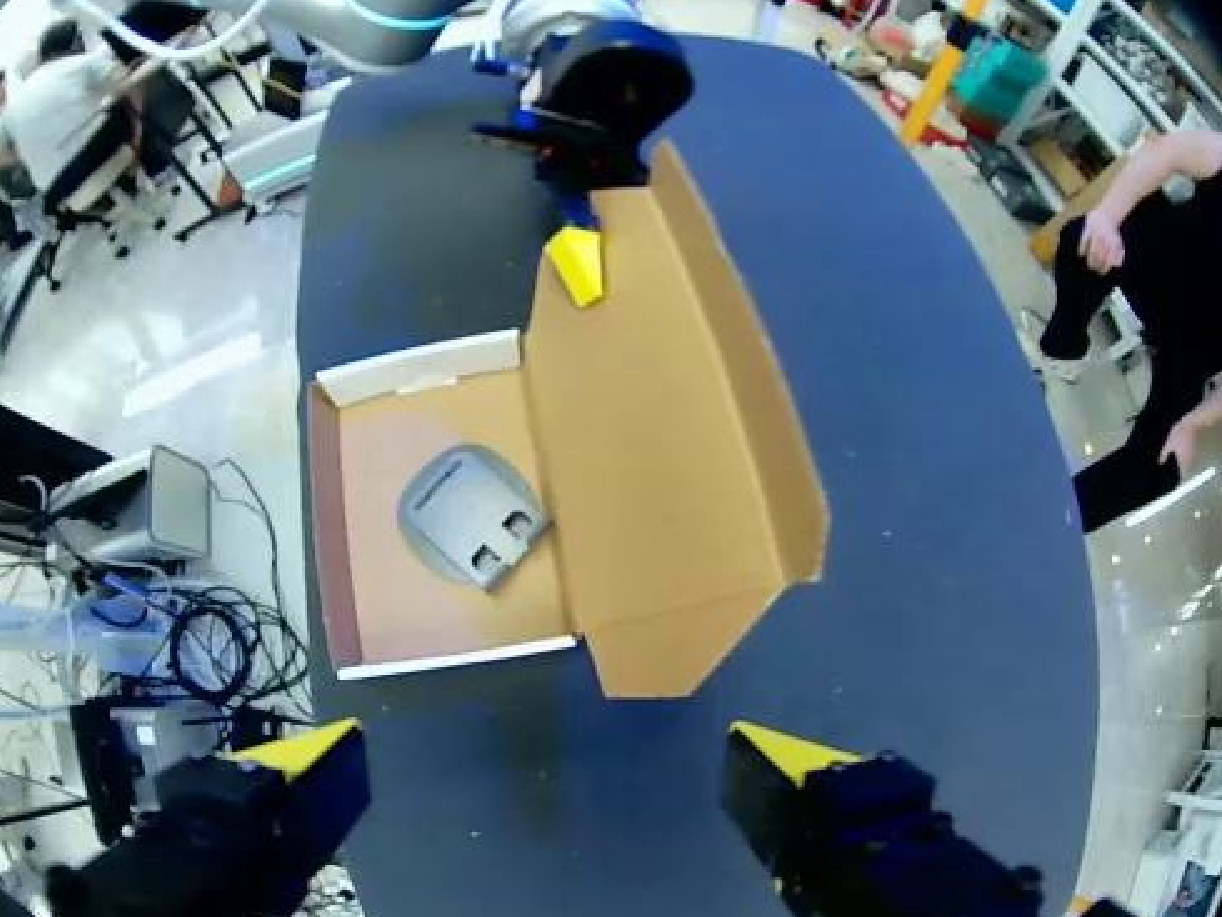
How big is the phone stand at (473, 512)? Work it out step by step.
True size ≈ 8.1 cm
Edges: (426, 560), (516, 470)
Size in the image = √((516 - 426)² + (560 - 470)²) = 127 px
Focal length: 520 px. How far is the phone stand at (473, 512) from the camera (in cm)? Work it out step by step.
Depth = focal length × true size / size in the image = 520 × 8.1 / 127 = 33.2 cm
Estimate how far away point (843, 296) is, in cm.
35.9
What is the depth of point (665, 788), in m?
0.300
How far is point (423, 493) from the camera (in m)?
0.329
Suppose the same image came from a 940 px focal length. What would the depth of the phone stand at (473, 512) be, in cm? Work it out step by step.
Depth = focal length × true size / size in the image = 940 × 8.1 / 127 = 60.0 cm
